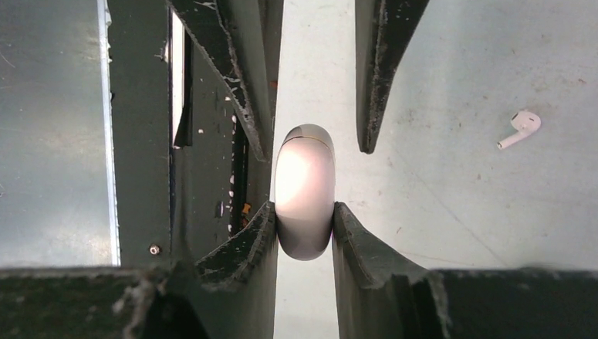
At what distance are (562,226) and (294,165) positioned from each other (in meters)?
0.244

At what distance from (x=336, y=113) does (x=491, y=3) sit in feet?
0.433

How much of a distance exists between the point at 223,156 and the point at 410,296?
0.266 m

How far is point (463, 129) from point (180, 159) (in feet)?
0.783

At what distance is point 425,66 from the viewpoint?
244 millimetres

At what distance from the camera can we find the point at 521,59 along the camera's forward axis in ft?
0.752

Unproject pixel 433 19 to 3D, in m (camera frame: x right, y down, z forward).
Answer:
(0.097, -0.108, 0.236)

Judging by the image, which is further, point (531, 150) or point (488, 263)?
point (488, 263)

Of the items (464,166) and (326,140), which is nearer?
(326,140)

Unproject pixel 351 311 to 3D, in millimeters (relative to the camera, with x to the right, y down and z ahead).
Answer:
(12, 33, 76)

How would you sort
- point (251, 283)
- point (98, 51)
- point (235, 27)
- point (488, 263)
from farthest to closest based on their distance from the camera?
point (98, 51) → point (488, 263) → point (235, 27) → point (251, 283)

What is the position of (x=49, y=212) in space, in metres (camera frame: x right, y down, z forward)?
(-0.260, 0.045, 0.350)

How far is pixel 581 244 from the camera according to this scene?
249 mm

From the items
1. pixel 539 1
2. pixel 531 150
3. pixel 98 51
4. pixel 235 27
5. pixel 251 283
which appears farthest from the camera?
pixel 98 51

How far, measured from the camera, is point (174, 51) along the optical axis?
28.0 cm

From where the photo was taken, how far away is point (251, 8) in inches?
4.67

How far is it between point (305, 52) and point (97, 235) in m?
0.279

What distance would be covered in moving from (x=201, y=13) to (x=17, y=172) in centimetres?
37.1

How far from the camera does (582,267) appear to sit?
25.3 cm

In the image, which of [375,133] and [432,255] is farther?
[432,255]

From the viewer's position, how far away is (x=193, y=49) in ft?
0.910

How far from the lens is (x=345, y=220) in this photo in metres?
0.116

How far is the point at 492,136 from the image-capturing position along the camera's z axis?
0.804 feet
